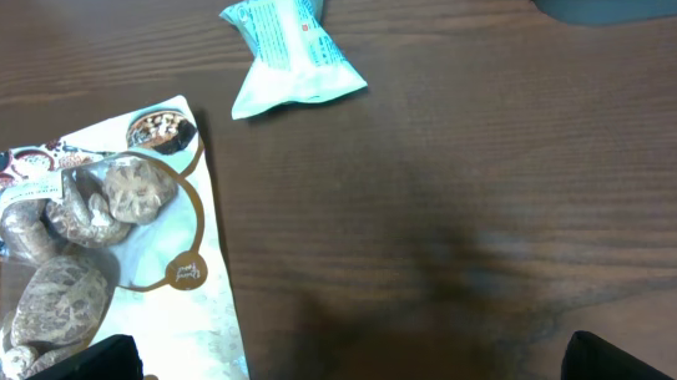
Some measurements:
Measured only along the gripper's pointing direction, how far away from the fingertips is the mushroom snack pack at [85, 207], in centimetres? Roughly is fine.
~13 centimetres
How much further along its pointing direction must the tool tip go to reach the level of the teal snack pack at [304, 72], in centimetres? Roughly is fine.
~20 centimetres
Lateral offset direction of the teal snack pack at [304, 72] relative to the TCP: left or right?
left
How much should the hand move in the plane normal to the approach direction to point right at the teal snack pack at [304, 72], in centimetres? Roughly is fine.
left 2 centimetres, up 4 centimetres
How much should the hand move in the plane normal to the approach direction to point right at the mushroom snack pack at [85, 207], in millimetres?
left 138 millimetres, down 23 millimetres
